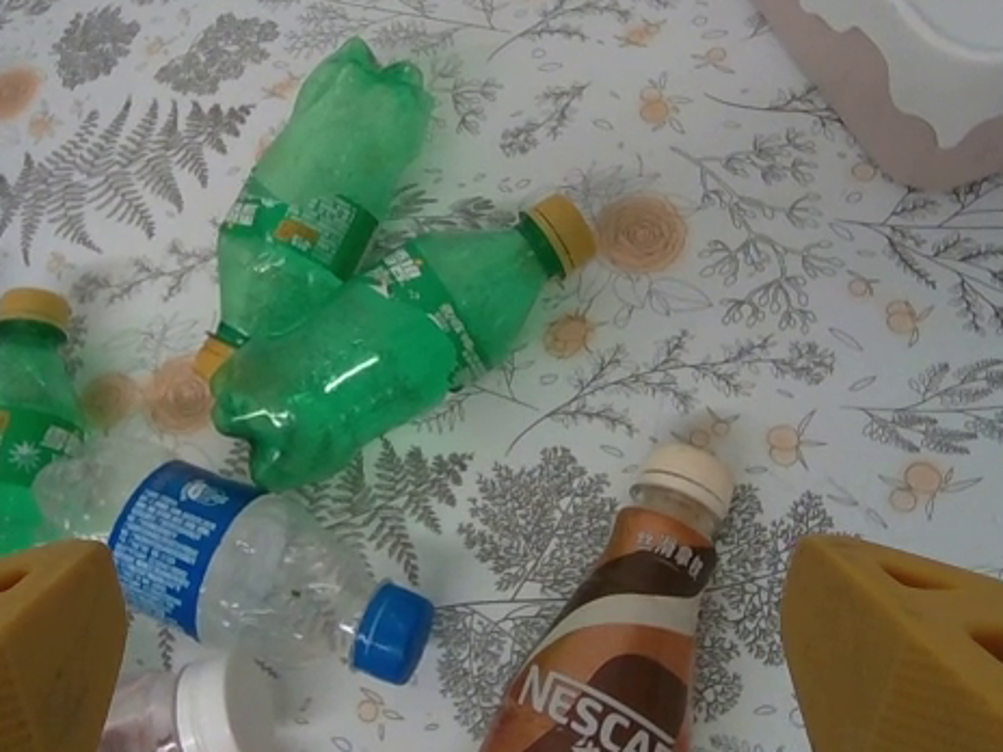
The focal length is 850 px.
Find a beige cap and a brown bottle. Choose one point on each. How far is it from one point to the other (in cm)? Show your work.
Beige cap: pixel (684, 467), depth ~ 29.1 cm
Brown bottle: pixel (597, 705), depth ~ 24.2 cm
Gap in the image plane ~ 6.8 cm
Depth gap = 29.1 - 24.2 = 4.9 cm
Distance = sqrt(gap in the image plane**2 + depth gap**2) = sqrt(6.8**2 + 4.9**2) = 8.4 cm
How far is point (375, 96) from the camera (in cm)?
36.2
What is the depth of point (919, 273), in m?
0.33
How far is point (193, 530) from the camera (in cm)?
29.6
